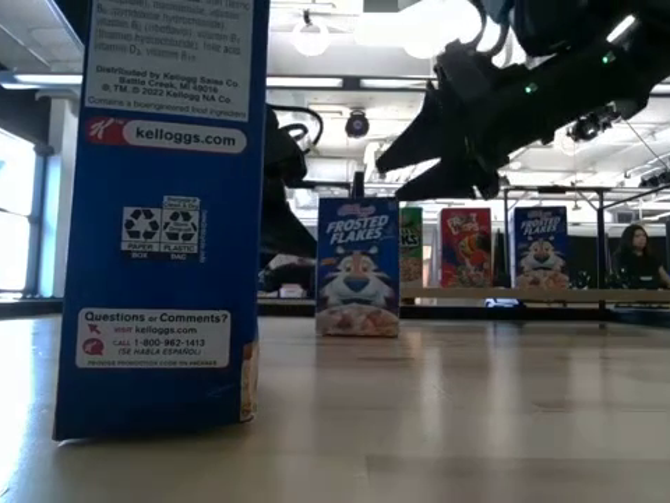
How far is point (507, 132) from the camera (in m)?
0.376
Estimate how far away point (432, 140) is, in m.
0.367
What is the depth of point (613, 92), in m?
0.365
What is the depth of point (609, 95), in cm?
36.6
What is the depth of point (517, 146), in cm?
38.7
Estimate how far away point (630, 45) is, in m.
0.374
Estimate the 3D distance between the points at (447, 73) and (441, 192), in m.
0.138
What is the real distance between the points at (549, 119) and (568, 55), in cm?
5.5
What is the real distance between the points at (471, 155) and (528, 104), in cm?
7.2
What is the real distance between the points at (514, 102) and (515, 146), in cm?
3.6
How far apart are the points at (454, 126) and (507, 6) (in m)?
0.139
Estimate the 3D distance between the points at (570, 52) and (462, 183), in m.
0.137
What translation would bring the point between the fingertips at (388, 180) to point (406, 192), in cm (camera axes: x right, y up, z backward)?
2.1, -0.7, -2.6
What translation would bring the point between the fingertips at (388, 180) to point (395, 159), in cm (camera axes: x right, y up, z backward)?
0.0, 1.1, 4.4
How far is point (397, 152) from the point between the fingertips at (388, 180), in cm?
4.7
